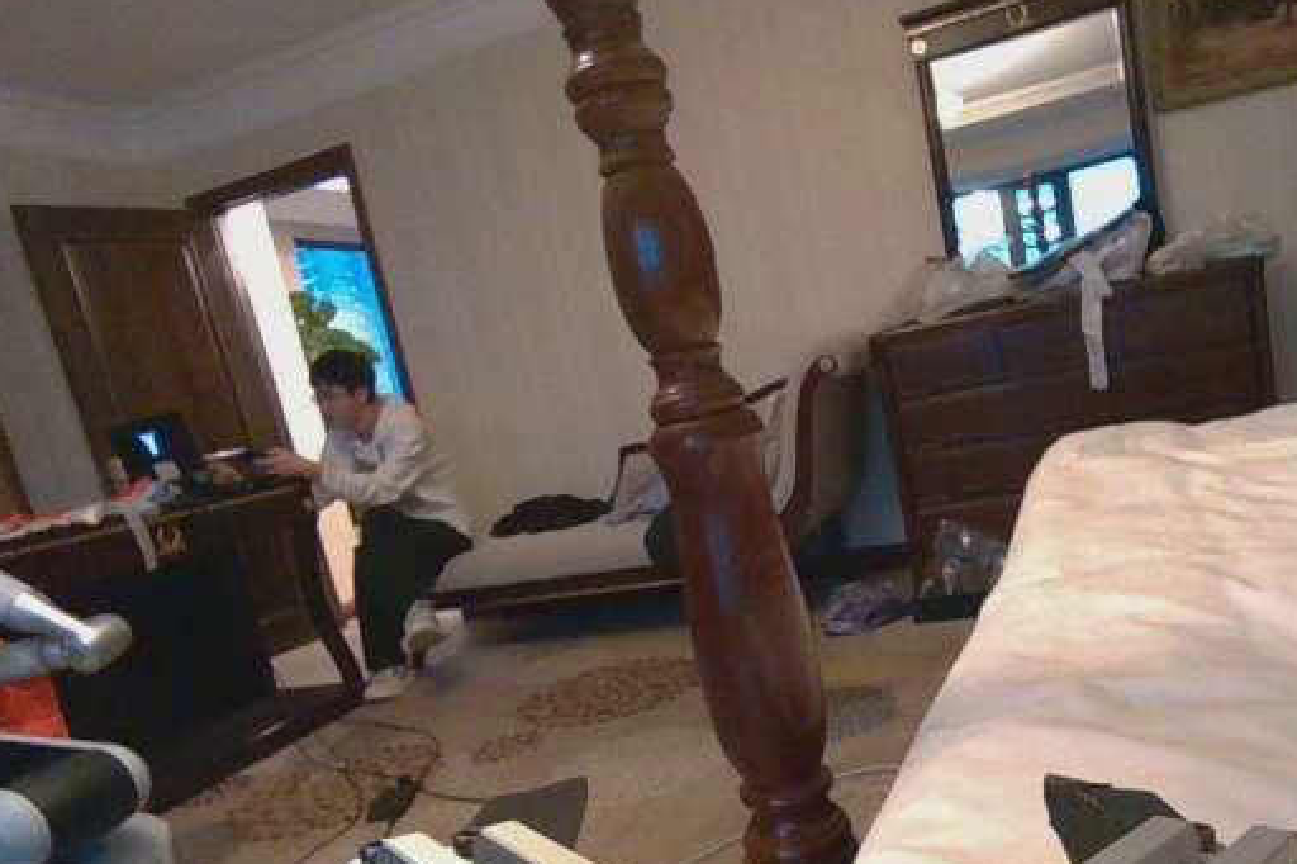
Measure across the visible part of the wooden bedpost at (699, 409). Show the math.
True size ~ 7.3 cm
Endpoints: (651, 421), (745, 398)
Apparent size = sqrt((745 - 651)**2 + (421 - 398)**2) = 97 px
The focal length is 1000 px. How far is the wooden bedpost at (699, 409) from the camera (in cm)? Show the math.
Depth = focal length * true size / apparent size = 1000 * 7.3 / 97 = 75.3 cm
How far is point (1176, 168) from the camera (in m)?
3.270
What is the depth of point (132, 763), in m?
1.844
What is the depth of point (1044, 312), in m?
3.055
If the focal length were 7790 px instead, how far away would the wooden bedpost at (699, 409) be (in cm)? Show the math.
Depth = focal length * true size / apparent size = 7790 * 7.3 / 97 = 586.3 cm
